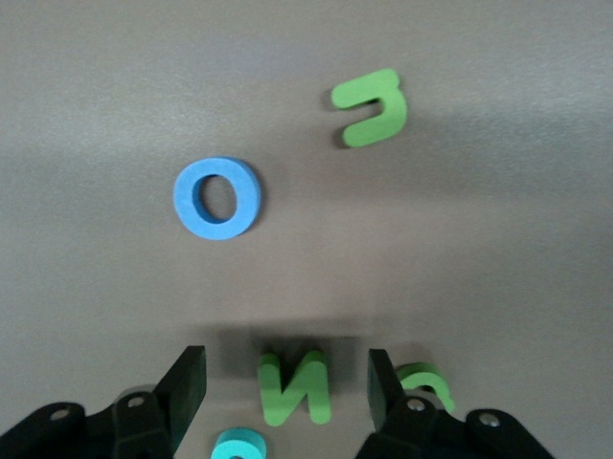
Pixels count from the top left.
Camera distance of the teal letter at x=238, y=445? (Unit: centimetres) 16.5
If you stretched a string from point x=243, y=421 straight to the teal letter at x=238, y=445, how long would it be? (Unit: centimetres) 1.0
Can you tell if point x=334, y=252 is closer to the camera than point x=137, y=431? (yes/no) No
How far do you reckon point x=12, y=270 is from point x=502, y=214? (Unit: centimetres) 20.5
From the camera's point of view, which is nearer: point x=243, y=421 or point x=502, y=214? point x=502, y=214
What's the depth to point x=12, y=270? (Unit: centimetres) 15.9
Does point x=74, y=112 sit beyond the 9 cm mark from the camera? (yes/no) Yes
